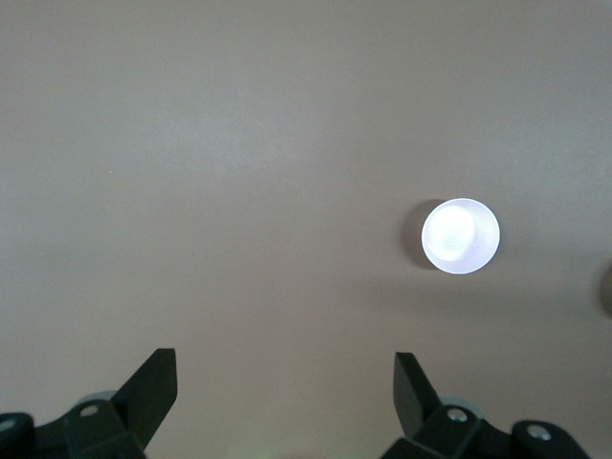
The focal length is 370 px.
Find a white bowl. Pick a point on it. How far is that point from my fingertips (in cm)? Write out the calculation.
Where the fingertips would meet: pixel (285, 373), depth: about 16.4 cm
White bowl: pixel (460, 236), depth: about 61.9 cm
Ahead = object depth - fingertip depth = 61.9 - 16.4 = 45.5 cm
Right of the fingertips: about 26.4 cm
Down from the fingertips: about -5.7 cm
Distance = sqrt(ahead^2 + right^2 + down^2) = sqrt(45.5^2 + 26.4^2 + (-5.7)^2) = 52.9 cm
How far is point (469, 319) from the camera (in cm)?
63.8
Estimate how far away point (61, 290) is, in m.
0.695
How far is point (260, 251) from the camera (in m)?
0.654
